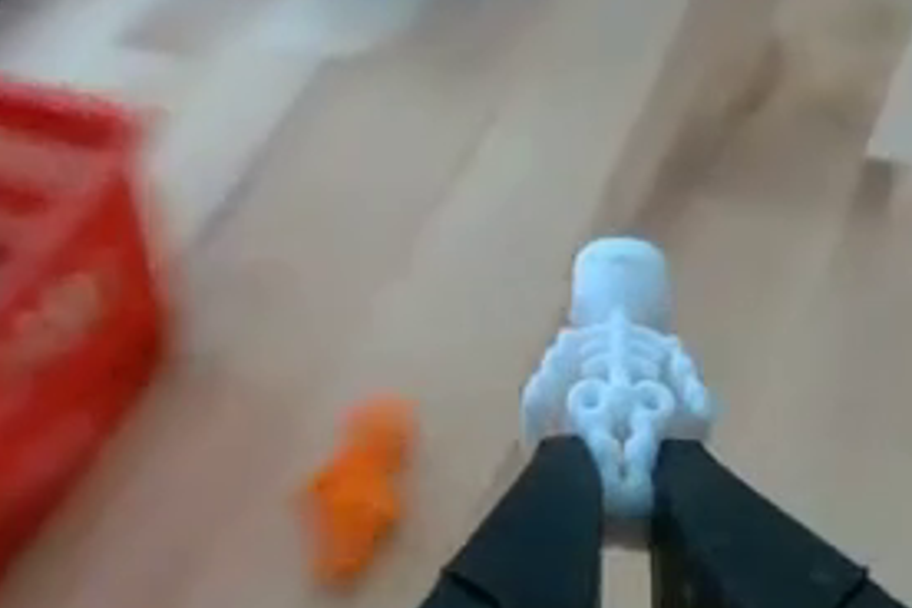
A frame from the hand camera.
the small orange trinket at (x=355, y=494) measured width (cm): 1.9
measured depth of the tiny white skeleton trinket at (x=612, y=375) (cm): 10.6
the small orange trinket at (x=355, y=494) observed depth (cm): 19.6
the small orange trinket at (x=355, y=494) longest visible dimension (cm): 3.7
